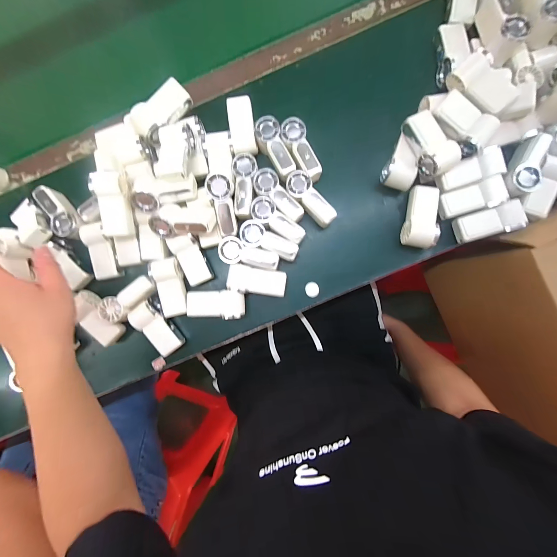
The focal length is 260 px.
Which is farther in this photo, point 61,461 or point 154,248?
point 154,248

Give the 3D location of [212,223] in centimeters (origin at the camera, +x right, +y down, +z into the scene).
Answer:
(-10.4, -8.5, 39.9)

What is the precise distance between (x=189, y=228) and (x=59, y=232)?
0.217m

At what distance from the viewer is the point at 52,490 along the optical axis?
0.291m

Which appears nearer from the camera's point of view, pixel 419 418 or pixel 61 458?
pixel 419 418

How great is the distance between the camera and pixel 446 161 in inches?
14.49

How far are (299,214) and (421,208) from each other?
18.5 cm

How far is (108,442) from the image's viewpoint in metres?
0.337

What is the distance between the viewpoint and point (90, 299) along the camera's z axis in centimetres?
41.6

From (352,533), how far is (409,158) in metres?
0.463

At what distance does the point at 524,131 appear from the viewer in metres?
0.378

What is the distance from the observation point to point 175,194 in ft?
1.271

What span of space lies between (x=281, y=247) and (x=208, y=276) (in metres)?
0.129

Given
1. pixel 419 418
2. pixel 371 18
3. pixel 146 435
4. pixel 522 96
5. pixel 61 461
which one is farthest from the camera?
pixel 146 435

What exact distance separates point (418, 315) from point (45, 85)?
4.337 ft

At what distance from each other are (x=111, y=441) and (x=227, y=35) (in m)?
0.815

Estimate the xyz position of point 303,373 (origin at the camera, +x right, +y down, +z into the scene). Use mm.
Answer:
(45, 168, 452)

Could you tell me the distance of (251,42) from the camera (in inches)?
23.68

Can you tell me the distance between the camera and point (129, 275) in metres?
0.462

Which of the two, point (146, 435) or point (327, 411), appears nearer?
point (327, 411)

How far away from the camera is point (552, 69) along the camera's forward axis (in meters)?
0.362

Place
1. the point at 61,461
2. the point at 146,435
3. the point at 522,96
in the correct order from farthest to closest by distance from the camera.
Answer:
the point at 146,435
the point at 522,96
the point at 61,461

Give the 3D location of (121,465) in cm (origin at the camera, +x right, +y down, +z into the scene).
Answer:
(-20.9, 24.9, 34.0)
